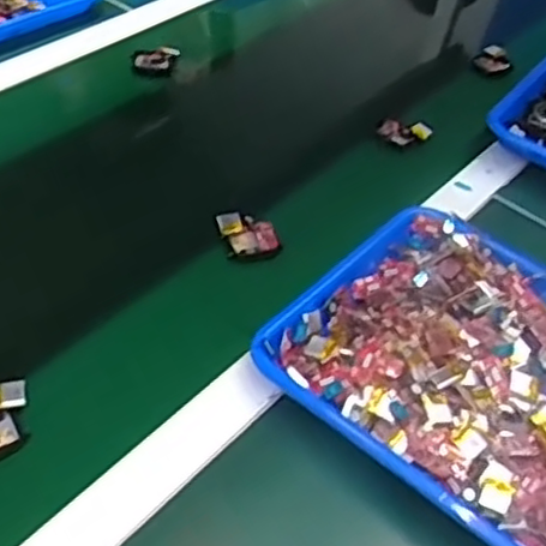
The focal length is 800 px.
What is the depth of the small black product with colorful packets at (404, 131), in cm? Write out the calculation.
Endpoints: (376, 130), (431, 136)
True size ≈ 5.7 cm
Size in the image = √((431 − 376)² + (136 − 130)²) = 55 px
Distance = focal length × true size / size in the image = 800 × 5.7 / 55 = 82.9 cm
